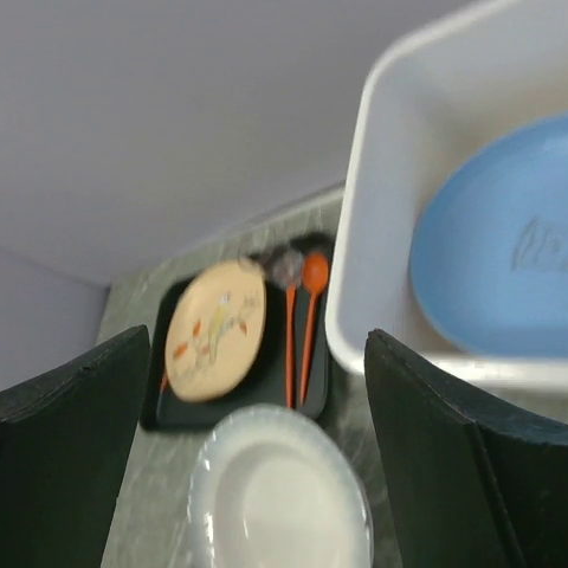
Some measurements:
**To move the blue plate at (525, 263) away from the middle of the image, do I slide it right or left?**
right

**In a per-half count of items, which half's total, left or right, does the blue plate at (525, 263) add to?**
right

